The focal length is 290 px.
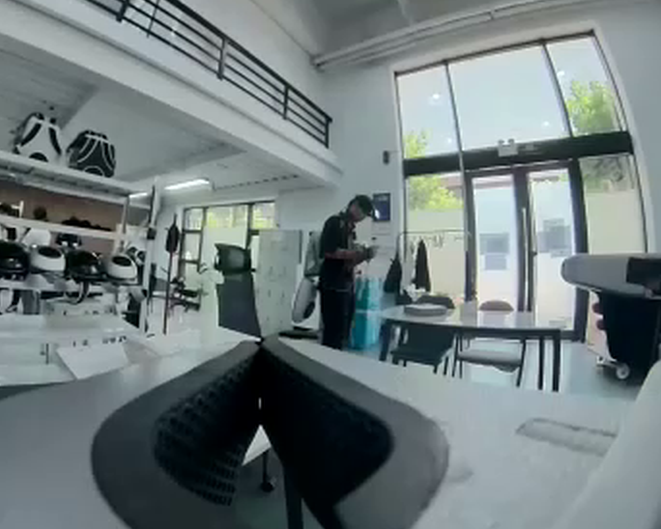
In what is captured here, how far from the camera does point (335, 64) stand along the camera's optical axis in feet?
14.982

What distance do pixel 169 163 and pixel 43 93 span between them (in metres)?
2.355

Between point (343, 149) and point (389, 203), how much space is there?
1274 mm

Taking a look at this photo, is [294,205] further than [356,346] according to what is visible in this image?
Yes

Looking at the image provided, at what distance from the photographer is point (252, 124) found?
2.926 metres

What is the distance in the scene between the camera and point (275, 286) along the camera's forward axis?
499.0 centimetres

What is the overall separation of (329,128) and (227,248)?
417.9 centimetres

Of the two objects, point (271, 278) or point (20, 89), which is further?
point (271, 278)

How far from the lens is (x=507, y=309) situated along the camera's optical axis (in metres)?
2.311

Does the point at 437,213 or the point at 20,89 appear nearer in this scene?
the point at 20,89

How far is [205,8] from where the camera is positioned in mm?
2446

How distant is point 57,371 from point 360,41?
6606mm

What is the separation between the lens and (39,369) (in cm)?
182.8

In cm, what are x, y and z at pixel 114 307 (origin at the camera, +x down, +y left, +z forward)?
(52.4, 202.8, 239.4)

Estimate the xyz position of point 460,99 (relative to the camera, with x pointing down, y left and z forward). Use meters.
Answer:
(-2.529, -2.244, 4.235)

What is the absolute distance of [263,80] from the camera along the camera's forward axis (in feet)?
10.698

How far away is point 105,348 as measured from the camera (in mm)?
782

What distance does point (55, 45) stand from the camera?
1.043 m

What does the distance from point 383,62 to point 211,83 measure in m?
3.642

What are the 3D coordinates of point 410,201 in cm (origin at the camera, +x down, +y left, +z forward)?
(-96.1, -129.9, 467.1)

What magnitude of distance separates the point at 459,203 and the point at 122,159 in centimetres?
541.6
